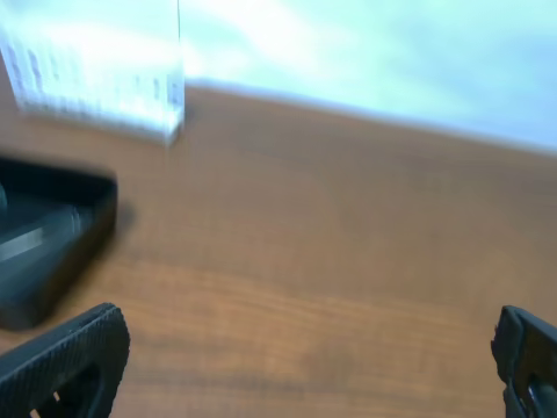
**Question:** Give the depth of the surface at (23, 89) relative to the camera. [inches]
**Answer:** 17.6 inches, roughly.

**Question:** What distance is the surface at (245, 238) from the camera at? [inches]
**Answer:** The surface at (245, 238) sits about 13.4 inches away.

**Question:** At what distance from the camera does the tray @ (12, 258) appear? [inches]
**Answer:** Somewhere near 11.5 inches.

